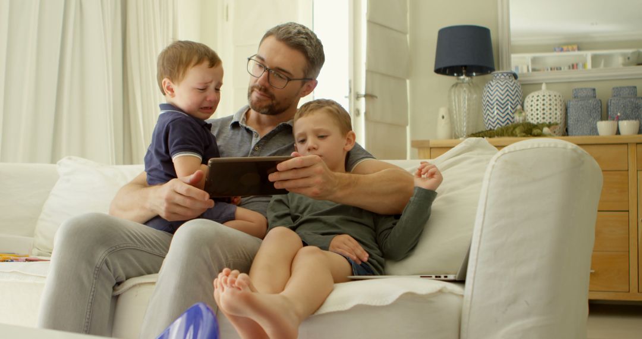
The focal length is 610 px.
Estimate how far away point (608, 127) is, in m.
3.44
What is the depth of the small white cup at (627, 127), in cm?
341.0
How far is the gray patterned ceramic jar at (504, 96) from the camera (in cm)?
371.7
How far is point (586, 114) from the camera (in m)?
3.69
